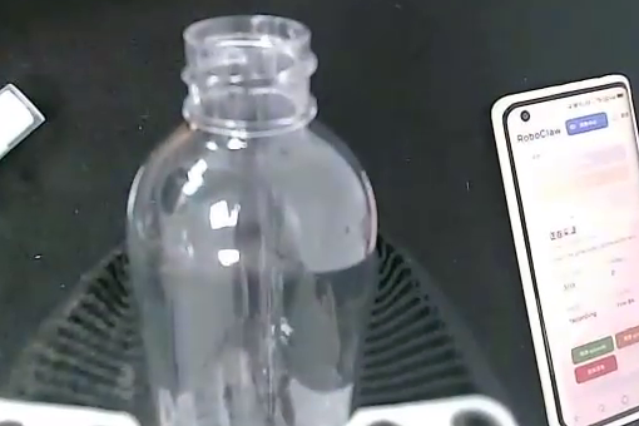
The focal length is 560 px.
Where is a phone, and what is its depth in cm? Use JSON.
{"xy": [585, 246], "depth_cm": 26.8}
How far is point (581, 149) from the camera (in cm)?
27.2
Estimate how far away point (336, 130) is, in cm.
24.1
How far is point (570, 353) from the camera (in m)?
0.27
